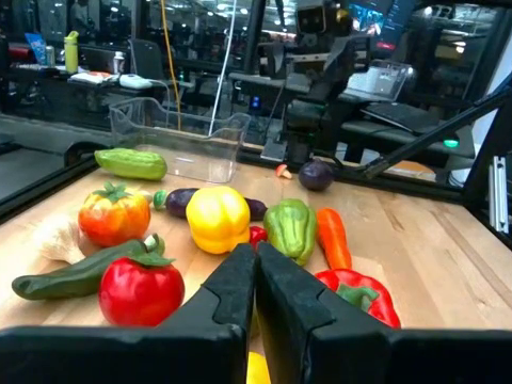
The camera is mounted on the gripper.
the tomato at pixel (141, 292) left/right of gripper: left
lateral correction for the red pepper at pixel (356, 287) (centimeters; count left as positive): -10
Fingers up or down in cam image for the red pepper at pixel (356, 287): down
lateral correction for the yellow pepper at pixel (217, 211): left
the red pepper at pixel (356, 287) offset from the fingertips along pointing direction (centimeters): 14
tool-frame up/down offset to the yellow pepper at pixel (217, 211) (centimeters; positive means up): -10
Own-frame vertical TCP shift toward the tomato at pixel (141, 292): down
